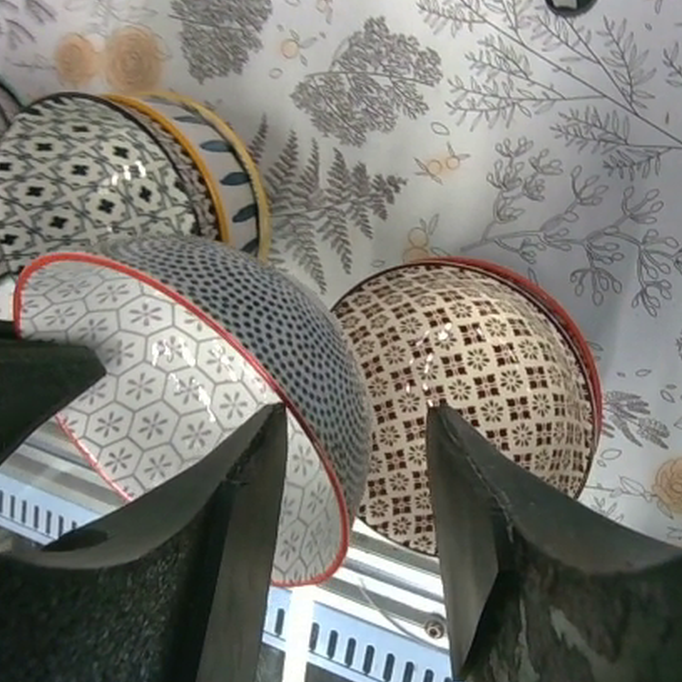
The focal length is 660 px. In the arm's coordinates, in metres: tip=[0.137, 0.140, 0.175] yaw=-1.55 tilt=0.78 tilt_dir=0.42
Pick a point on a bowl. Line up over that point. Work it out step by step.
Bowl: pixel (246, 336)
Going straight down, the gripper lands at: (443, 344)
Offset right in the image ≈ -0.023 m
Offset up in the image ≈ 0.016 m
Image right, in the arm's axes = (cos(yaw), sin(yaw)) = (cos(-1.55), sin(-1.55)) = (0.021, -1.000)
Image up, in the arm's axes = (-sin(yaw), cos(yaw)) = (1.000, 0.021)
Move = offset right × image right + offset up × image up = -0.023 × (0.021, -1.000) + 0.016 × (1.000, 0.021) = (0.016, 0.023) m
Target = tip + move = (0.137, 0.140) + (0.016, 0.023) = (0.153, 0.163) m
Distance to move = √(0.016² + 0.023²) = 0.028 m
Already lined up (within 0.02 m)? 0.028 ≥ 0.02, so no
